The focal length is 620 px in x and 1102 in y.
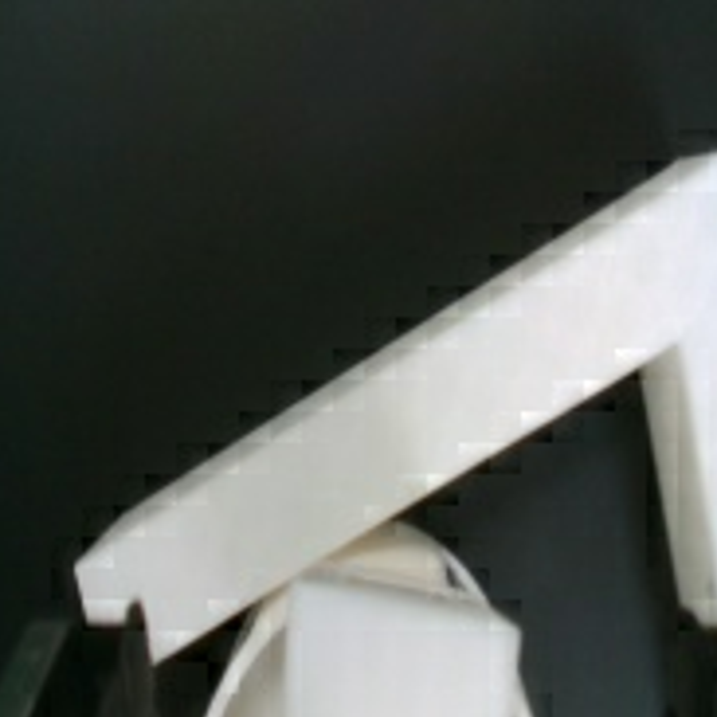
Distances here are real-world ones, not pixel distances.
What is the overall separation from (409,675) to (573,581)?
0.092 m

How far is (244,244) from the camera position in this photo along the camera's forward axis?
0.181 metres

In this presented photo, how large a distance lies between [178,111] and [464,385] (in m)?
0.094

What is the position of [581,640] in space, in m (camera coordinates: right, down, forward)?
(0.066, 0.047, 0.183)

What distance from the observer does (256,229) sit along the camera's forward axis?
18.0 centimetres

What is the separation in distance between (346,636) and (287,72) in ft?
0.333

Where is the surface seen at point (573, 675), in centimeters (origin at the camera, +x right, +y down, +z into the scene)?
(6.4, 5.3, 18.3)

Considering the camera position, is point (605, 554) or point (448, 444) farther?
point (605, 554)

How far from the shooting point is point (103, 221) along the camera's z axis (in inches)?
7.17

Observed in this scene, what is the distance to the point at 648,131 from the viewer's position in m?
0.172

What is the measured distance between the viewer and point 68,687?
0.072m

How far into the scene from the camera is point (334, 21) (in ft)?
0.573

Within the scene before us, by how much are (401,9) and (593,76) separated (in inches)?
2.16

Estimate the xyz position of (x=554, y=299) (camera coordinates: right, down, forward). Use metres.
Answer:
(0.047, -0.008, 0.147)

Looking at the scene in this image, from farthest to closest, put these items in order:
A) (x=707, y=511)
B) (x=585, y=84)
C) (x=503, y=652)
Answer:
(x=585, y=84) → (x=707, y=511) → (x=503, y=652)

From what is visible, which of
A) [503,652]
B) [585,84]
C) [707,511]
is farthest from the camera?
[585,84]

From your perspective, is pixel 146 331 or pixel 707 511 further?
pixel 146 331

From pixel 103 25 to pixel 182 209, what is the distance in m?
0.036

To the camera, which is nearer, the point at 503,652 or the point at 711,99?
the point at 503,652

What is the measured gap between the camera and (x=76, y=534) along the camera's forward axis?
7.44 inches

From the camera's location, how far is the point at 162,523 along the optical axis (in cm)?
15.5

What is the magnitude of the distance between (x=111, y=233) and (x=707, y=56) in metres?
0.171

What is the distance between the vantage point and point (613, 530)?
0.180 meters
